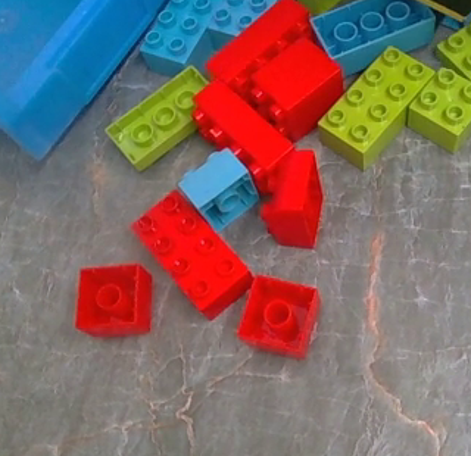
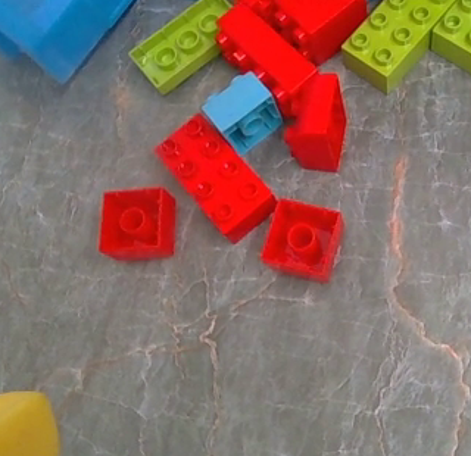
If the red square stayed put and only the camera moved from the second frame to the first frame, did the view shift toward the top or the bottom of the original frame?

the top

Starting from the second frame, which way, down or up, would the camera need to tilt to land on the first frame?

up

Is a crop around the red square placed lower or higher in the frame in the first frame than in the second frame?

lower

